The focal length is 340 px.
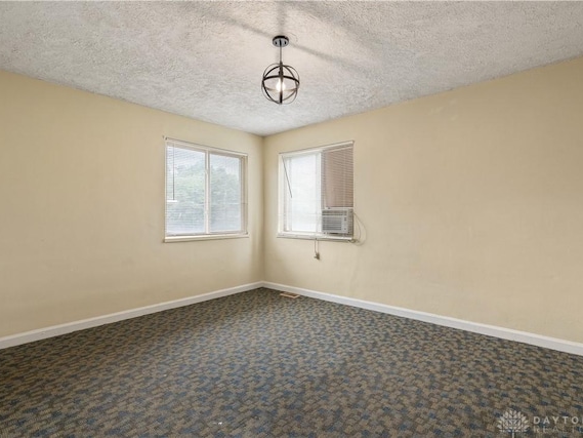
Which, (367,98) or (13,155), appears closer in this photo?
(13,155)

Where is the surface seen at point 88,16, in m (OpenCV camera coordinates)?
(-1.39, -1.38, 2.26)

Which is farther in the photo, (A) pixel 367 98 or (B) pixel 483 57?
(A) pixel 367 98

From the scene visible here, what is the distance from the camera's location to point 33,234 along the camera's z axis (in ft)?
10.6

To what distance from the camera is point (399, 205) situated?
409 centimetres

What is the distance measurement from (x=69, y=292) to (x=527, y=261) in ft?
15.0

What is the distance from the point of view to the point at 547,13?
2.30m

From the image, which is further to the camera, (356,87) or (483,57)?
(356,87)

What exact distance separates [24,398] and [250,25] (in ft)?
9.76

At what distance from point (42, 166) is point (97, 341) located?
5.91 ft

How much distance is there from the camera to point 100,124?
145 inches

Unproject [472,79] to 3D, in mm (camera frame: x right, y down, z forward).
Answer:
(1807, -1390, 3395)

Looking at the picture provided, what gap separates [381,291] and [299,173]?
2140mm

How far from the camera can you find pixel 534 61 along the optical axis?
3.01 metres

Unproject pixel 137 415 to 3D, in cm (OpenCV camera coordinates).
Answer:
(-93, 119, 201)

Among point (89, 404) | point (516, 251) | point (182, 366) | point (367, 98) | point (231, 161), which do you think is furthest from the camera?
point (231, 161)

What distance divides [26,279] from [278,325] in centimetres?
253

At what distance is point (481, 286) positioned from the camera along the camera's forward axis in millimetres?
3504

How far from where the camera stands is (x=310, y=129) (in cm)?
495

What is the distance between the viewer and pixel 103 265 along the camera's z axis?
12.2 feet

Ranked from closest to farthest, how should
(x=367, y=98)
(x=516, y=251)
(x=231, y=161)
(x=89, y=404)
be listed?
(x=89, y=404) → (x=516, y=251) → (x=367, y=98) → (x=231, y=161)

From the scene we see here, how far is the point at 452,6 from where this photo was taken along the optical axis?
2.22 meters

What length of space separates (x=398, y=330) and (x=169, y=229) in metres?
3.03
